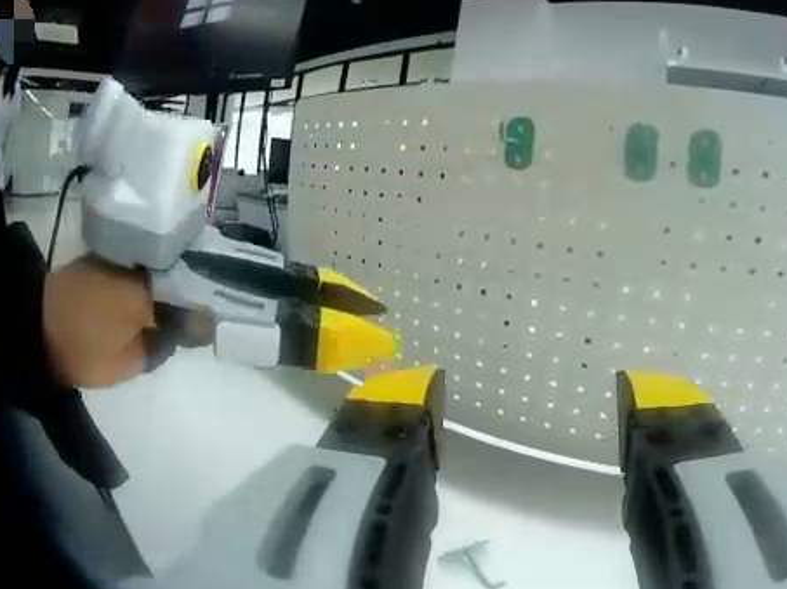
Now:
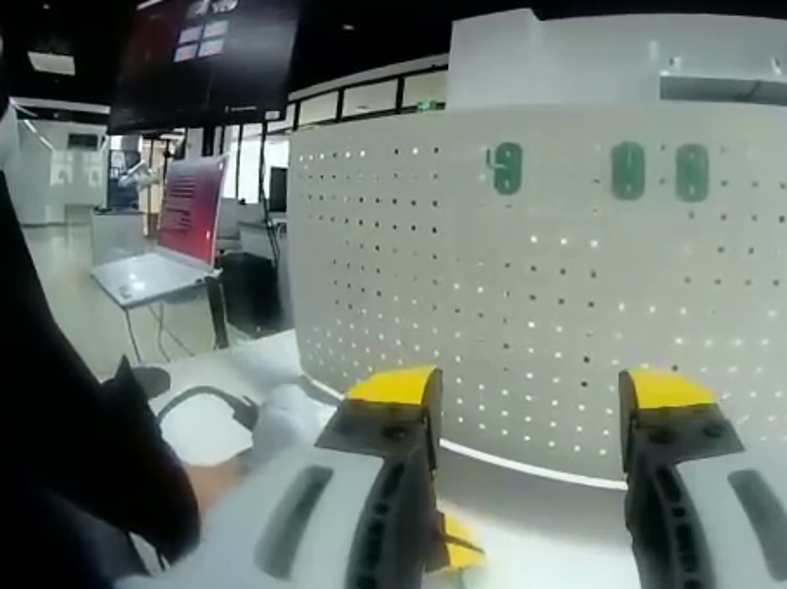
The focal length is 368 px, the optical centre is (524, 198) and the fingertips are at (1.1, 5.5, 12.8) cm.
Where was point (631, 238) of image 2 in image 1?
[639, 221]
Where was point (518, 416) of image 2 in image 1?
[515, 395]
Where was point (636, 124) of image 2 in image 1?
[651, 106]
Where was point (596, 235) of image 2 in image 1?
[605, 216]
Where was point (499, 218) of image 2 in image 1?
[508, 193]
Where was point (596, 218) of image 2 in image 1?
[606, 198]
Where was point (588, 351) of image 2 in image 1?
[590, 333]
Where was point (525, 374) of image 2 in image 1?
[525, 353]
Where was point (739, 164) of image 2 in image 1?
[750, 153]
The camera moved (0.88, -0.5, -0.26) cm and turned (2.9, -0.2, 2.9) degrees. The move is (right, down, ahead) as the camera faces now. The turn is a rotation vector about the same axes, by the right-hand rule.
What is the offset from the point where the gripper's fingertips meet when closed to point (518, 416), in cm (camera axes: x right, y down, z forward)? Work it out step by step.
In image 1: (515, 395)
Lens distortion: too large to triangulate
Estimated depth ≈ 31.6 cm
Right of the camera ≈ -0.6 cm
Down from the camera ≈ 21.4 cm
From the fingertips = (right, down, depth) - fingertips = (-0.6, 21.4, 31.6) - (1.1, 5.5, 12.8) = (-1.7, 15.9, 18.8) cm
Would closing now pinch that exact spot? no
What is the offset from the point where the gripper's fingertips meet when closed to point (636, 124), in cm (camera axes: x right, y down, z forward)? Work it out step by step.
In image 1: (651, 106)
Lens distortion: too large to triangulate
Estimated depth ≈ 28.0 cm
Right of the camera ≈ 8.9 cm
Down from the camera ≈ -5.9 cm
From the fingertips = (right, down, depth) - fingertips = (8.9, -5.9, 28.0) - (1.1, 5.5, 12.8) = (7.8, -11.4, 15.2) cm
Would closing now pinch that exact spot? no
